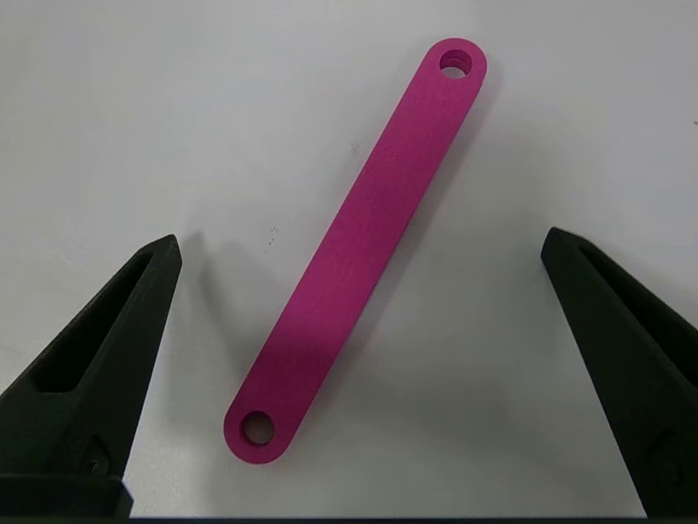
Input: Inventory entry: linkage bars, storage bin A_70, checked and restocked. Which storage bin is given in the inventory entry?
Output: Bin A_70
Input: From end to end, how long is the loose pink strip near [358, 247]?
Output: approximately 5.1 inches
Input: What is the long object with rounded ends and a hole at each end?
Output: It is a flat bar or link piece with a hole at each end.
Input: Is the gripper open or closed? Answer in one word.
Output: Open
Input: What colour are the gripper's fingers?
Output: Black
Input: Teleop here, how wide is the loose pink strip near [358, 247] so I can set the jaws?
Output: approximately 0.7 inches
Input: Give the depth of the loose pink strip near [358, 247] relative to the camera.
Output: approximately 4.9 inches
